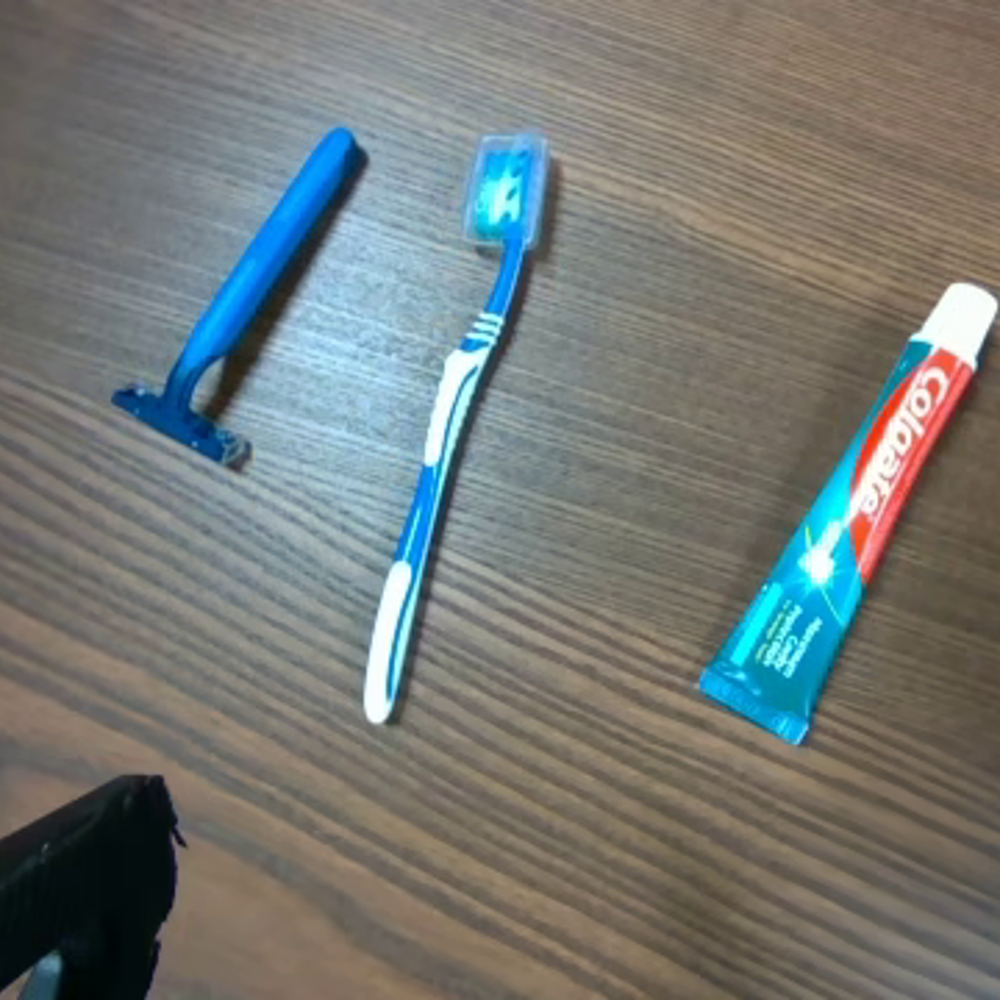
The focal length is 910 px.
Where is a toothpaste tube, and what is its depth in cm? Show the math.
Position in the image: (768, 668)
Edge pixels: (747, 719), (944, 293)
Size in pixels = sqrt((944 - 747)^2 + (719 - 293)^2) = 469 px
True size: about 14.0 cm
Depth = focal length * true size / size in pixels = 910 * 14.0 / 469 = 27.2 cm
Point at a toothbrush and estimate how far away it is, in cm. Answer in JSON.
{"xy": [504, 206], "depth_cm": 28.0}
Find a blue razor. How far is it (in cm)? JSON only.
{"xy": [162, 412], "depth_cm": 27.8}
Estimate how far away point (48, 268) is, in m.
0.297
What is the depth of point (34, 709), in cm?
28.3
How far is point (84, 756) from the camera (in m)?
0.280
